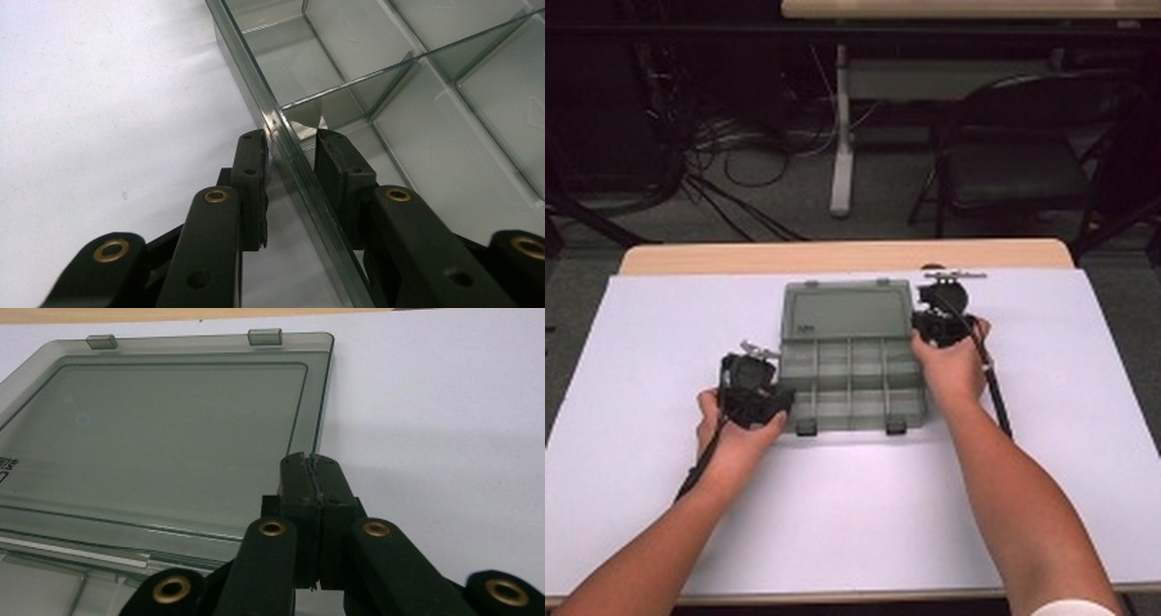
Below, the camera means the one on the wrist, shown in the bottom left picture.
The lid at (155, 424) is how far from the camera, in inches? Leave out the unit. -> 7.0
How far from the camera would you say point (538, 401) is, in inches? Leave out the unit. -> 5.4
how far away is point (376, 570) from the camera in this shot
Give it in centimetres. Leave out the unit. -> 5.7
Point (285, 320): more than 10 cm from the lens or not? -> Yes
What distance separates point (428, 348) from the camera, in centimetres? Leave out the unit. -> 16.5
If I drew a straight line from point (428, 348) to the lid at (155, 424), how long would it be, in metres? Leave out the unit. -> 0.156
